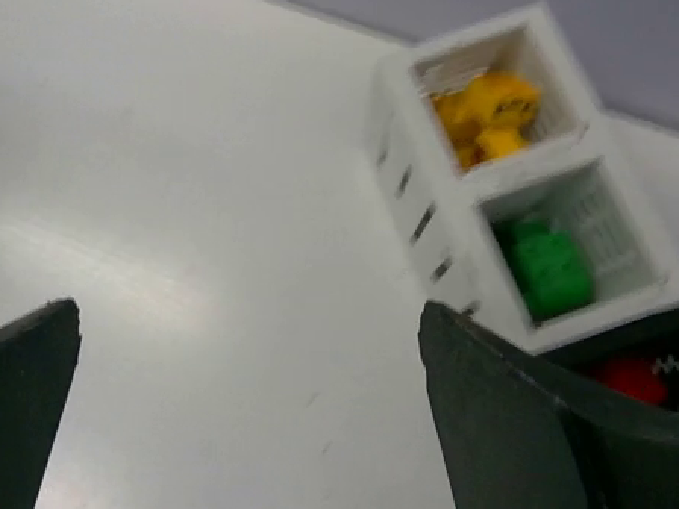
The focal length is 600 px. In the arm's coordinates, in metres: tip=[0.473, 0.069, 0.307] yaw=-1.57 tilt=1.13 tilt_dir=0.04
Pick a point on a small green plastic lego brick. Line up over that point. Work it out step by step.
Small green plastic lego brick: at (547, 265)
Spot straight below the gripper: (295, 365)
Offset right in the image ≈ 0.160 m
Offset up in the image ≈ 0.058 m
Image right, in the arm's axes = (cos(yaw), sin(yaw)) = (cos(-1.57), sin(-1.57)) = (0.001, -1.000)
Image up, in the arm's axes = (-sin(yaw), cos(yaw)) = (1.000, 0.001)
Move = offset right · image right + offset up · image up = 0.160 · (0.001, -1.000) + 0.058 · (1.000, 0.001) = (0.058, -0.160) m
Goal = tip + move = (0.473, 0.069) + (0.058, -0.160) = (0.531, -0.091) m
Distance to move = √(0.058² + (-0.160)²) = 0.170 m
Lined up before the move (within 0.02 m)? 0.170 ≥ 0.02, so no
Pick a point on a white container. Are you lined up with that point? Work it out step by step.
White container: at (570, 181)
Spot straight below the gripper: (295, 365)
Offset right in the image ≈ 0.168 m
Offset up in the image ≈ 0.104 m
Image right, in the arm's axes = (cos(yaw), sin(yaw)) = (cos(-1.57), sin(-1.57)) = (0.001, -1.000)
Image up, in the arm's axes = (-sin(yaw), cos(yaw)) = (1.000, 0.001)
Move = offset right · image right + offset up · image up = 0.168 · (0.001, -1.000) + 0.104 · (1.000, 0.001) = (0.104, -0.168) m
Goal = tip + move = (0.473, 0.069) + (0.104, -0.168) = (0.577, -0.099) m
Distance to move = √(0.104² + (-0.168)²) = 0.198 m
Lined up (within 0.02 m)? 0.198 ≥ 0.02, so no
